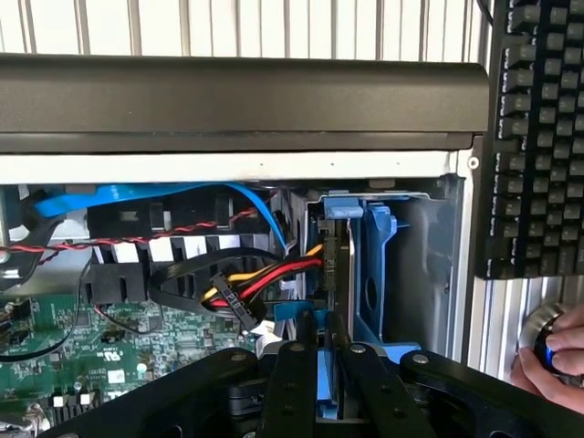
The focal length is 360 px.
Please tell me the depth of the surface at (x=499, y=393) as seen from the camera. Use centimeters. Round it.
8 cm.

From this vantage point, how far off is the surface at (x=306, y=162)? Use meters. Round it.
0.14 m.

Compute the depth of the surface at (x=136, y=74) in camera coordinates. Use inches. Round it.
5 in.

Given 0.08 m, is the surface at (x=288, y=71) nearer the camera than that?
No.

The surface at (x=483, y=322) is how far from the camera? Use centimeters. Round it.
36 cm.

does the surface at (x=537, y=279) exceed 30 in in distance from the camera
No.

